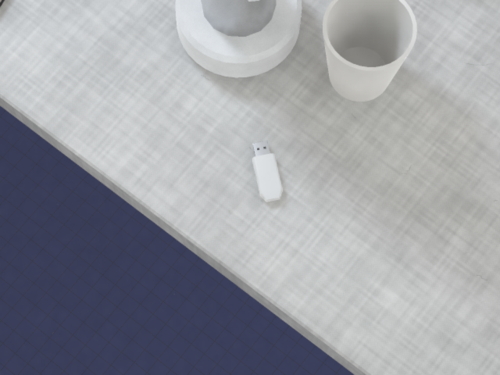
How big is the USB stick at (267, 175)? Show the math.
Real size ≈ 4.9 cm
Endpoints: (259, 142), (273, 200)
Size in pixels = √((273 - 259)² + (200 - 142)²) = 60 px
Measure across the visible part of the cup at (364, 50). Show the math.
Real size ≈ 6.4 cm
Endpoints: (325, 50), (410, 50)
Size in pixels = 410 - 325 = 85 px
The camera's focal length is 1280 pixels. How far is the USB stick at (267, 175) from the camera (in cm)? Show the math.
Depth = focal length · real size / size in pixels = 1280 · 4.9 / 60 = 104.5 cm
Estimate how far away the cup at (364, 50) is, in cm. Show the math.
Depth = focal length · real size / size in pixels = 1280 · 6.4 / 85 = 96.4 cm
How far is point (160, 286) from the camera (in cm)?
190.0
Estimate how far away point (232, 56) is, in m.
1.005
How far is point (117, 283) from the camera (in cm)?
190.0
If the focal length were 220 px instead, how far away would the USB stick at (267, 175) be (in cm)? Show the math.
Depth = focal length · real size / size in pixels = 220 · 4.9 / 60 = 18.0 cm
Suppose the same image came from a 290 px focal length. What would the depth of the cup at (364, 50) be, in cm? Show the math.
Depth = focal length · real size / size in pixels = 290 · 6.4 / 85 = 21.8 cm
